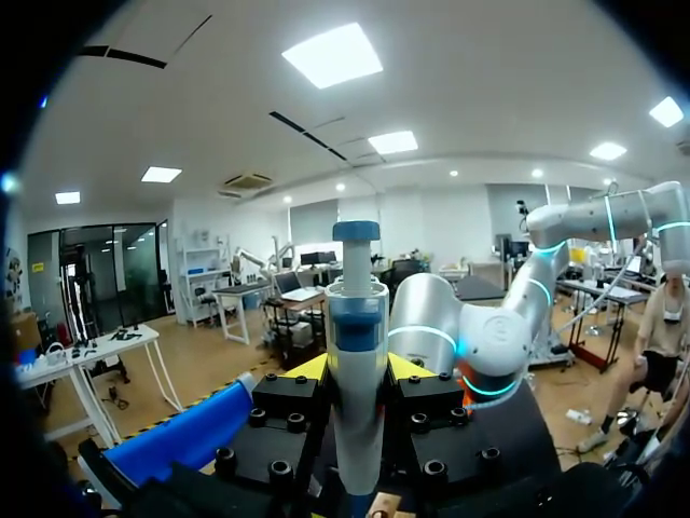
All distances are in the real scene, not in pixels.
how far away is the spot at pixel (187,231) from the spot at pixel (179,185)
3.6 ft
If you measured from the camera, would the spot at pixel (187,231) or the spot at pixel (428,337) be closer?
the spot at pixel (428,337)
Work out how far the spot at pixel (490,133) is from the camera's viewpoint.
7.4 ft
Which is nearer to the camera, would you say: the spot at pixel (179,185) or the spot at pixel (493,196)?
the spot at pixel (179,185)
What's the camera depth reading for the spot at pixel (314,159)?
10.7 ft
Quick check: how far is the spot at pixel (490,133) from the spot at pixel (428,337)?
10.7 ft
